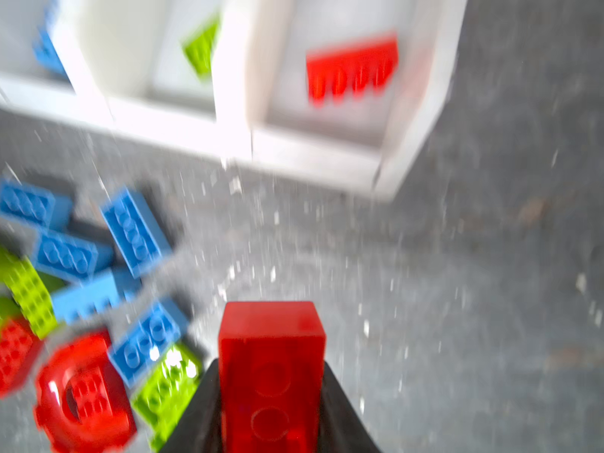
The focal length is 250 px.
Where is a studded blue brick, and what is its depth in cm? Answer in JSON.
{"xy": [67, 257], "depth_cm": 23.4}
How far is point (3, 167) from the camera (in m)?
0.275
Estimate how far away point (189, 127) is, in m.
0.193
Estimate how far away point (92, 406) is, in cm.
22.0
